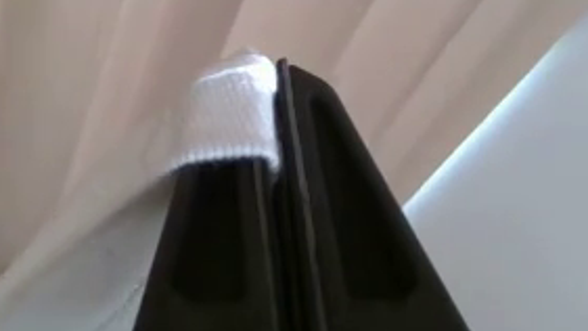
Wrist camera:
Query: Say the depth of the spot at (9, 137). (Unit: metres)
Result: Roughly 0.90 m.
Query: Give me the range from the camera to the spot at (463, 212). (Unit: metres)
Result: Estimated at 1.51 m.
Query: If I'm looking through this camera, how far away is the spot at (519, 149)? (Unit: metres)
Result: Approximately 1.39 m.
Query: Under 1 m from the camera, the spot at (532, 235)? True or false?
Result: False
